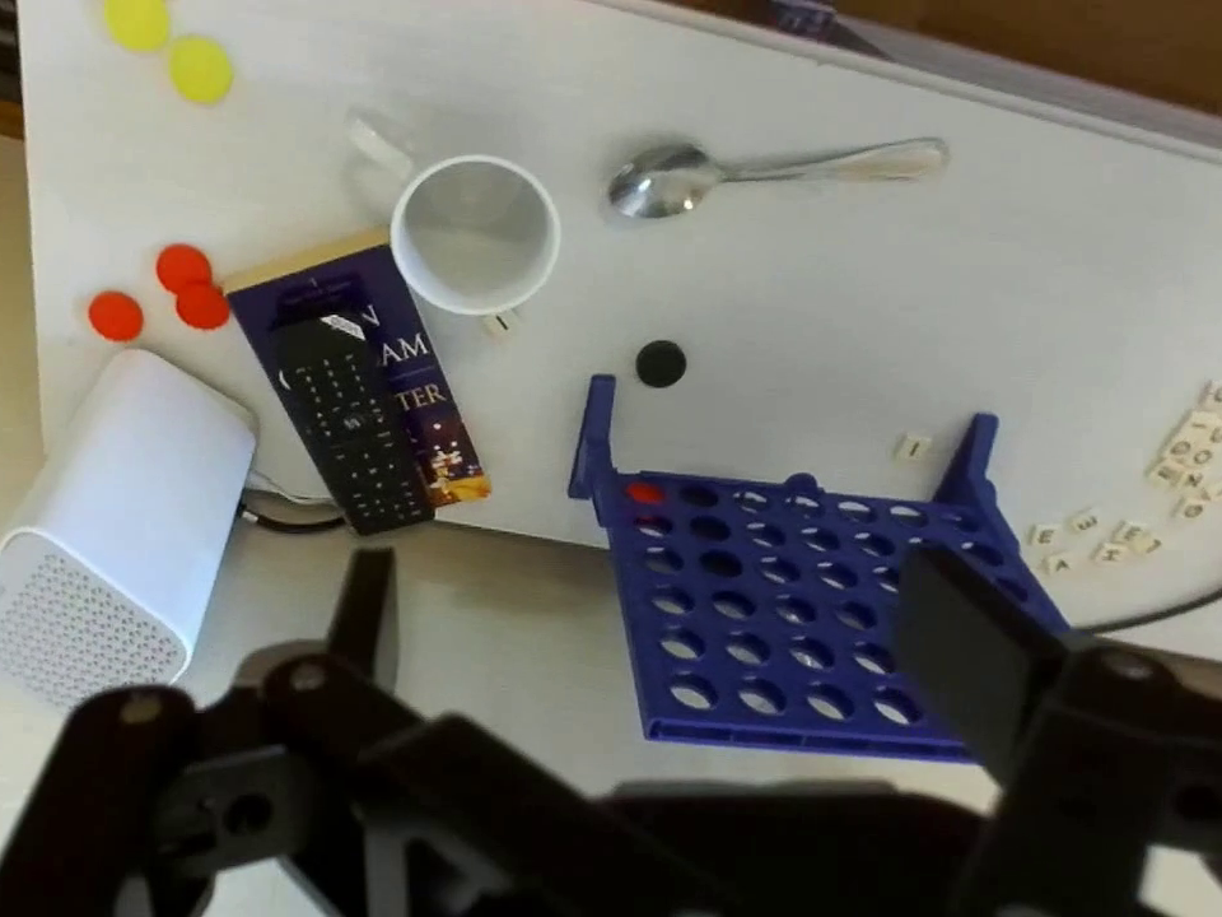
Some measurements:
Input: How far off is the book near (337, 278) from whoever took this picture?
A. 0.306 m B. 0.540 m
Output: B. 0.540 m
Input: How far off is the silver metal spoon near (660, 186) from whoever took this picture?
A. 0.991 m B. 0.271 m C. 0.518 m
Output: C. 0.518 m
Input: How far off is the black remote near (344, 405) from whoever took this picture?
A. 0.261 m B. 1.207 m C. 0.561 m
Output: C. 0.561 m
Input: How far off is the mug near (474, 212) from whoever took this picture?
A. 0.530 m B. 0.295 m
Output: A. 0.530 m
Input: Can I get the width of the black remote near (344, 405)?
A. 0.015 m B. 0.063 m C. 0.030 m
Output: B. 0.063 m
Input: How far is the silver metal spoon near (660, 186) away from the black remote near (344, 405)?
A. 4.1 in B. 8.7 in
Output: B. 8.7 in
